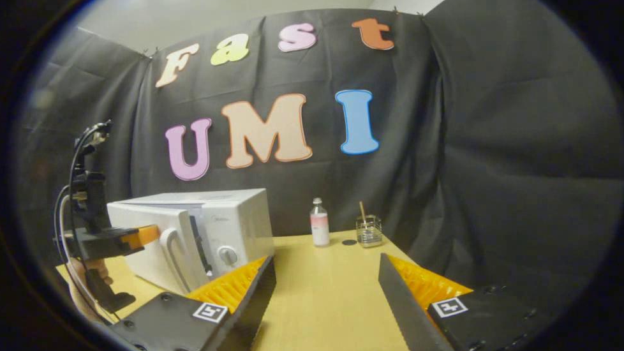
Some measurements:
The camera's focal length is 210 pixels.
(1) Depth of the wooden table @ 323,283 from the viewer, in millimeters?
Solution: 435 millimeters
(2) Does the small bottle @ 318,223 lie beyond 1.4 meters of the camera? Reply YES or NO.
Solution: NO
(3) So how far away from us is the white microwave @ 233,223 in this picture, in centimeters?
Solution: 35.7 centimeters
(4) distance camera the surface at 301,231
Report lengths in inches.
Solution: 33.0 inches
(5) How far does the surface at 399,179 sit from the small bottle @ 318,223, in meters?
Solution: 0.402 meters
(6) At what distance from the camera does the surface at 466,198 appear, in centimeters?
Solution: 67.3 centimeters
